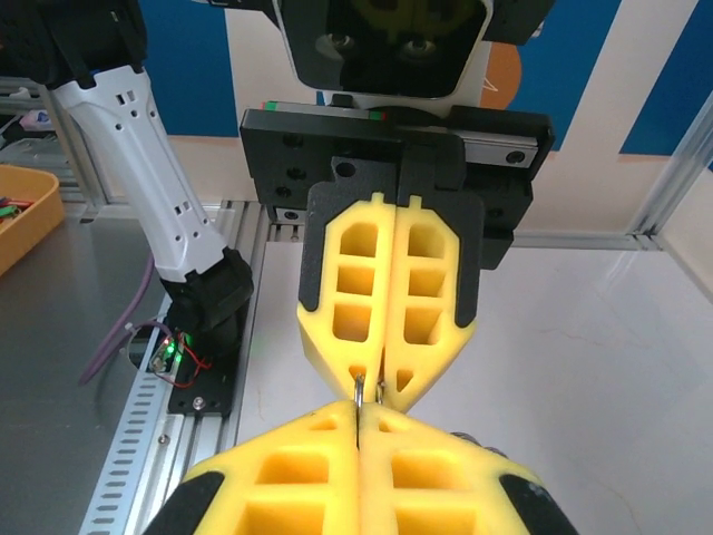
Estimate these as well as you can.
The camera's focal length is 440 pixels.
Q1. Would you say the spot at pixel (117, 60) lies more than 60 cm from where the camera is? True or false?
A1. false

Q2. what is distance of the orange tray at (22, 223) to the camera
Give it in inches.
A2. 24.3 in

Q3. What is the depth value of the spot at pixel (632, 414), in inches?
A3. 20.8 in

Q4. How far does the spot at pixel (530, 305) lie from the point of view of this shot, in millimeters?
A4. 651 mm

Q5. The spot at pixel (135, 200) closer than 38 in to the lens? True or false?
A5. true

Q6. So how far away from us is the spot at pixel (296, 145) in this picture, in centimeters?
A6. 13.9 cm

